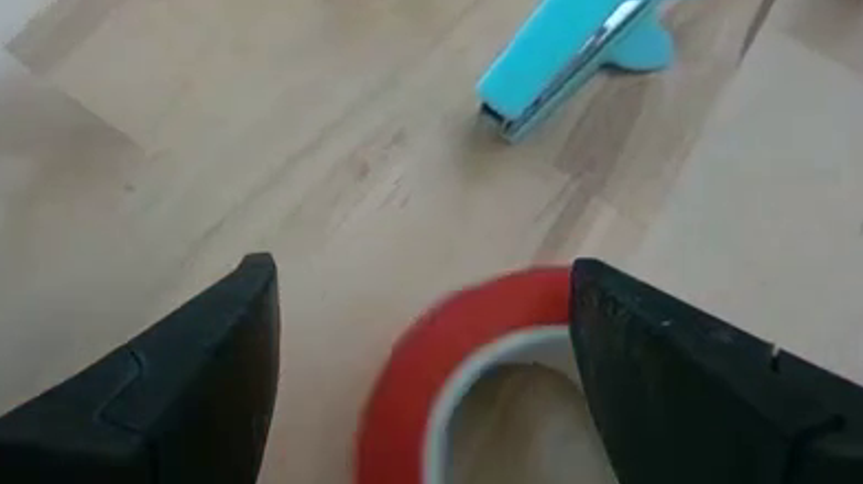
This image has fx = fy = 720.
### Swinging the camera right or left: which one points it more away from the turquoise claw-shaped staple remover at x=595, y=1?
left

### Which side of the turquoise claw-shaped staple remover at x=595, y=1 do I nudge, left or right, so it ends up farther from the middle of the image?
left

